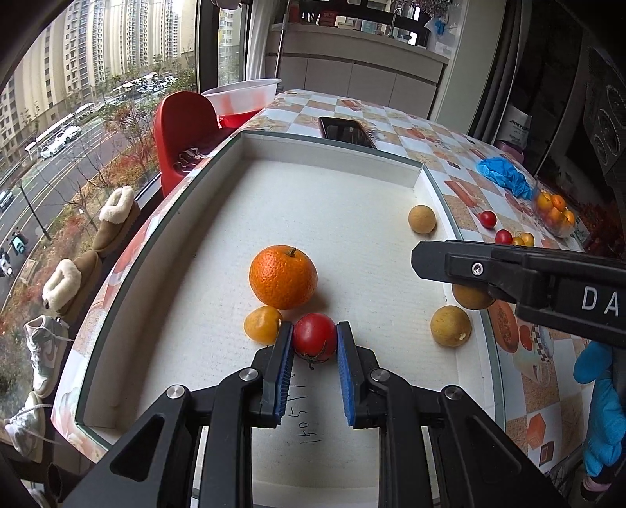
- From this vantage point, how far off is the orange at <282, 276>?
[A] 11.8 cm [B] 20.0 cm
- [A]
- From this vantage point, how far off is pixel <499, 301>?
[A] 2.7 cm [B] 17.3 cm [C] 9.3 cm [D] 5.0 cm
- [B]
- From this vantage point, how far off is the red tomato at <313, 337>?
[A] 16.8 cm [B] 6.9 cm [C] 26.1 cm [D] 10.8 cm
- [D]
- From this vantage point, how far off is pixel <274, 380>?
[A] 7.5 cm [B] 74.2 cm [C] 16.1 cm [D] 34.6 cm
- [A]
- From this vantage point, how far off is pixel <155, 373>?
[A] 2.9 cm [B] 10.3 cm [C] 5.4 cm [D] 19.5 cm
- [B]
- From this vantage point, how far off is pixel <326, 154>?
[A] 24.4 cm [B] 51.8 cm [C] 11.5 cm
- [A]
